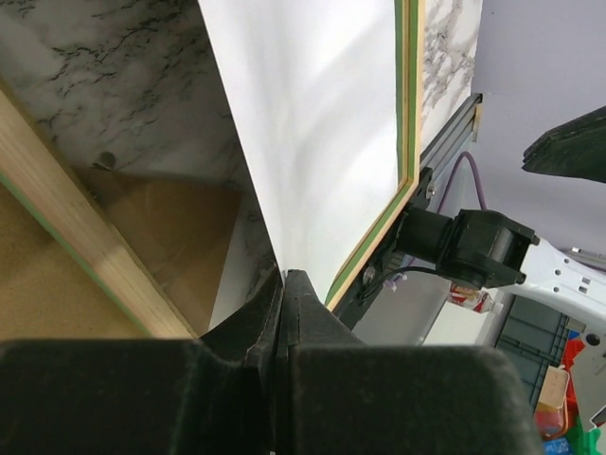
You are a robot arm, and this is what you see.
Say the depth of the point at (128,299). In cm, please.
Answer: That's 16.5 cm.
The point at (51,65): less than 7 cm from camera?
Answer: no
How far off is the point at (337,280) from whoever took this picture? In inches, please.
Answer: About 14.1 in from the camera.
